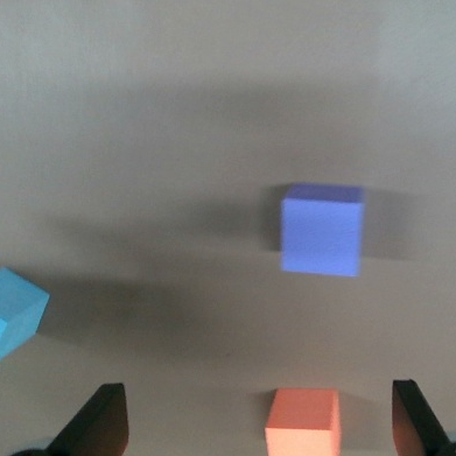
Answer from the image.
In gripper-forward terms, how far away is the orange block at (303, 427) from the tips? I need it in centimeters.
Looks like 23.5 cm.
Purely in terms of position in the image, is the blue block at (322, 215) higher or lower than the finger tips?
In the image, the blue block at (322, 215) appears higher than the finger tips.
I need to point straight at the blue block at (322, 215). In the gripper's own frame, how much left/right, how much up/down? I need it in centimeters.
The alignment correction needed for the blue block at (322, 215) in gripper coordinates is 3.7 cm right and 4.7 cm up.
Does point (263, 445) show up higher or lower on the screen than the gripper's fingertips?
In the photo, point (263, 445) appears lower than the gripper's fingertips.
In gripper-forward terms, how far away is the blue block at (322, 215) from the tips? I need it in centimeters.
Looks like 18.4 cm.
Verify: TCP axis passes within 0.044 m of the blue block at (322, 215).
no
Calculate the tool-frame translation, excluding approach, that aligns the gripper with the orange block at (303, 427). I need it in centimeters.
Move the gripper 2.6 cm right and 15.5 cm down.
